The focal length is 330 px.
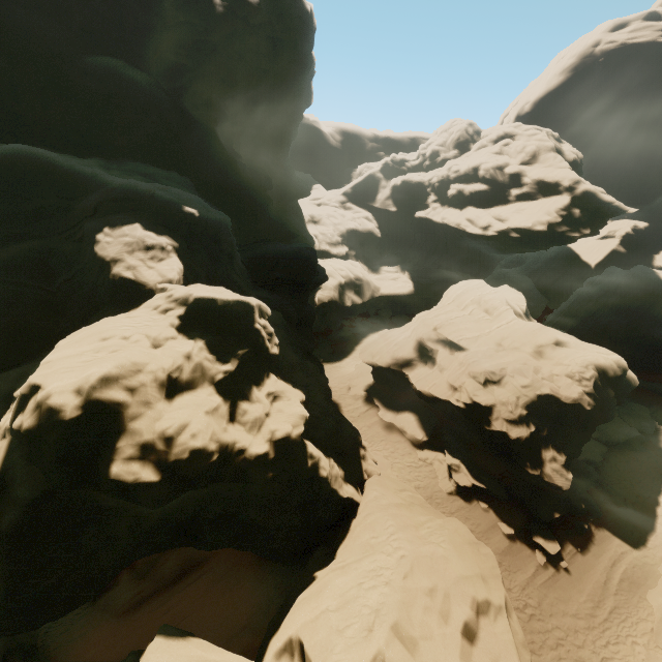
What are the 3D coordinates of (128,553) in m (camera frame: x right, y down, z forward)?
(-6.31, 6.96, 10.34)

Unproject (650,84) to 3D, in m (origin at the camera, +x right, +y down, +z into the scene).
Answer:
(59.44, -45.95, 61.66)

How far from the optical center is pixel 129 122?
23.6 meters

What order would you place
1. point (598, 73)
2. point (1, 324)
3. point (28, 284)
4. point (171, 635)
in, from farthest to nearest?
point (598, 73) → point (28, 284) → point (1, 324) → point (171, 635)

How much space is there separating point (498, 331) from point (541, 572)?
14216mm

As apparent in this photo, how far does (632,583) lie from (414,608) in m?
13.1

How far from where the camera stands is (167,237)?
618 inches

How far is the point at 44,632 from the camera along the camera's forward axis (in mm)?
15273

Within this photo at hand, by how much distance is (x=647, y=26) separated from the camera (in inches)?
2525

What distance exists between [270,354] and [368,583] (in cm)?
819

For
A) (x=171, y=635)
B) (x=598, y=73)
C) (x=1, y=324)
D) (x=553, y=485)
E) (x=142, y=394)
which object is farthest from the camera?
(x=598, y=73)

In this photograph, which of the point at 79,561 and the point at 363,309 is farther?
the point at 363,309

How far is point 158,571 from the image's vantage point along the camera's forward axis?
16.7 meters

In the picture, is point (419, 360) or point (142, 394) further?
point (419, 360)

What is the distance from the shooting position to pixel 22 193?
1625 cm

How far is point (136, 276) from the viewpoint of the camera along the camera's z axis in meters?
13.7

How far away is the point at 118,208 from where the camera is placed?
1658 cm

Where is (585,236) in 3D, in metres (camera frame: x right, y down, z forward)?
(25.95, -9.63, 33.69)

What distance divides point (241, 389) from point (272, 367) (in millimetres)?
2097

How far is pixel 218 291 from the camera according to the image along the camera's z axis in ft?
43.5

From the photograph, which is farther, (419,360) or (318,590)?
(419,360)

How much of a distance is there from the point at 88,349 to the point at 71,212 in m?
11.2

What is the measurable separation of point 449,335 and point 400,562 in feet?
54.2
